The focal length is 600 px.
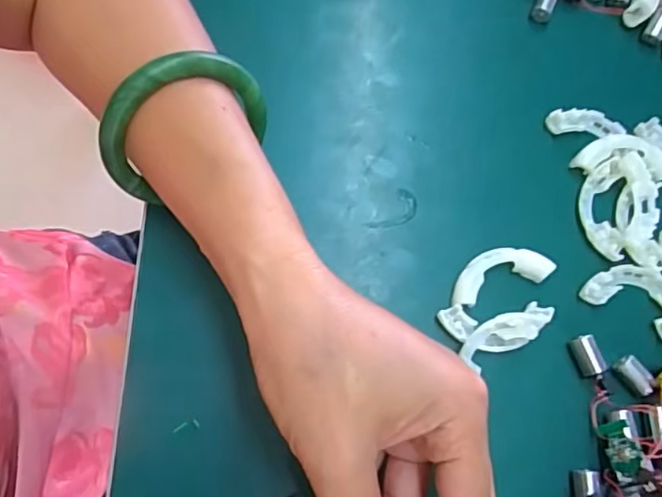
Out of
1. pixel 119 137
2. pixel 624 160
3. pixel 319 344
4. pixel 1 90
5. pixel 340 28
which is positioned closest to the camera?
pixel 319 344

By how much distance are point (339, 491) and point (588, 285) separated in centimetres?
18.1

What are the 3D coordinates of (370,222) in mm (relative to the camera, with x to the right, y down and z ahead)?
(21, -14, 318)

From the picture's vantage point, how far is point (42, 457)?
0.322 m

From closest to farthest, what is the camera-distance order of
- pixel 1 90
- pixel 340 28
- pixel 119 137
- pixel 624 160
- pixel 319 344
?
pixel 319 344 < pixel 119 137 < pixel 624 160 < pixel 340 28 < pixel 1 90

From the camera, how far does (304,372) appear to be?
0.210 m

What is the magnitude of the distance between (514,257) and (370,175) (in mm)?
87

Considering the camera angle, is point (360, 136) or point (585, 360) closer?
point (585, 360)

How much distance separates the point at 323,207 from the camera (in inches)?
12.71

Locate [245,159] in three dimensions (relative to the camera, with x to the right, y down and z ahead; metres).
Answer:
(-0.035, -0.036, 0.245)

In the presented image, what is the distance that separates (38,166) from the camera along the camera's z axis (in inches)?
44.38

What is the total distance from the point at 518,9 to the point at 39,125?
0.997 meters

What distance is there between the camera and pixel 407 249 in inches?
12.39

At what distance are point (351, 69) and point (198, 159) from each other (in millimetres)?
137

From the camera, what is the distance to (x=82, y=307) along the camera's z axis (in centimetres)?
39.9

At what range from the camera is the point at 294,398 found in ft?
0.690

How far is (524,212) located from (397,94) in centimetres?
9.7

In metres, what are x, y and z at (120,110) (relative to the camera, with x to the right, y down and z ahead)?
(-0.089, -0.058, 0.253)

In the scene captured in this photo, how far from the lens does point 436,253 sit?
0.314m

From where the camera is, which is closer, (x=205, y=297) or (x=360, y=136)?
(x=205, y=297)

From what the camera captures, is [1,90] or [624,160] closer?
[624,160]

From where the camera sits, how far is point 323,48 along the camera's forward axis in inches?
13.90

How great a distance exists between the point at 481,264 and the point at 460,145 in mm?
71
